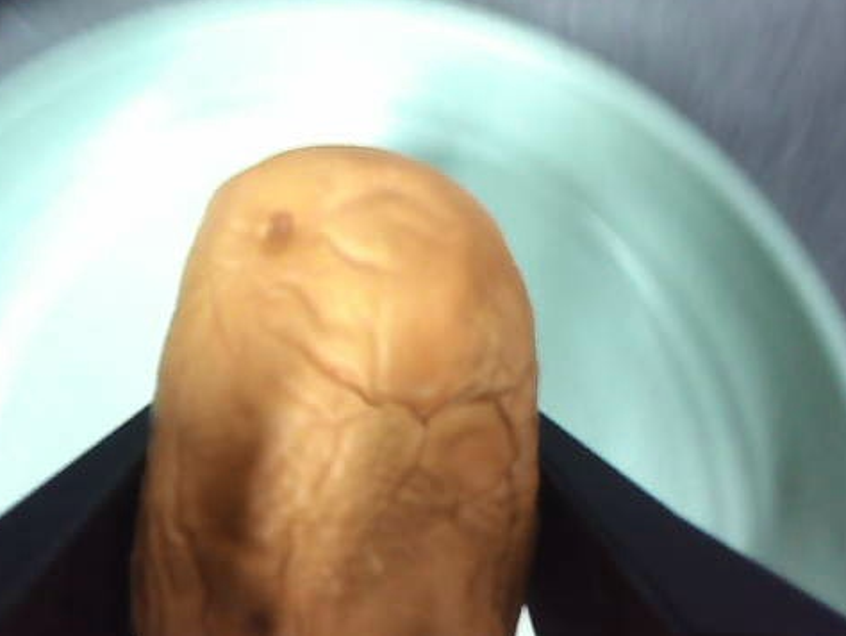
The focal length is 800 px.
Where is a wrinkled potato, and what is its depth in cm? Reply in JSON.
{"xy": [341, 474], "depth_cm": 8.6}
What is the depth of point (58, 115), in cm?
16.9
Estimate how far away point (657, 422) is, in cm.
15.2
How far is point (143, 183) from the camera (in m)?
0.17
